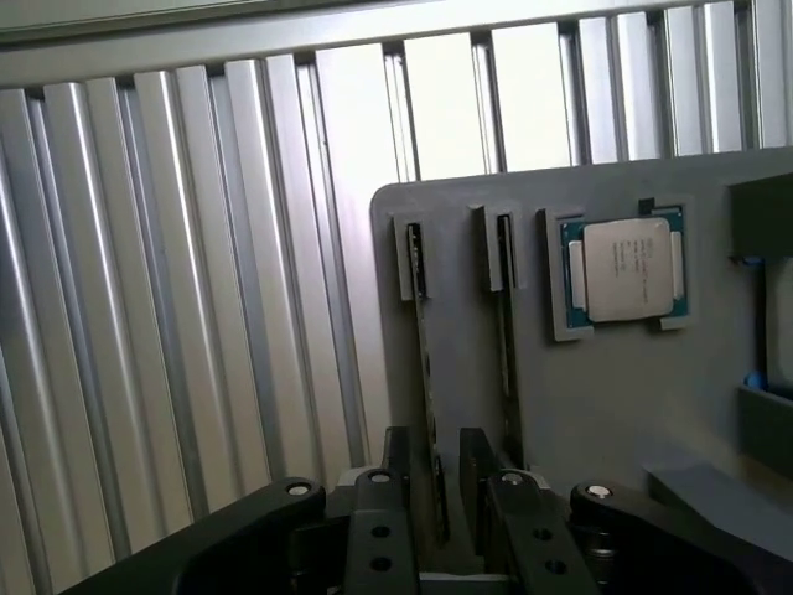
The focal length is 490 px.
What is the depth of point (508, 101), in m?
0.22
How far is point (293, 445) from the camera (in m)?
0.23
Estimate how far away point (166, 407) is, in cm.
23.2
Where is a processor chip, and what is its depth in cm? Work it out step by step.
Position in the image: (628, 269)
Endpoints: (625, 219), (635, 319)
Size in pixels = √((635 - 625)² + (319 - 219)²) = 100 px
Physical size ≈ 4.3 cm
Distance from the camera = focal length × physical size / size in pixels = 490 × 4.3 / 100 = 21.1 cm
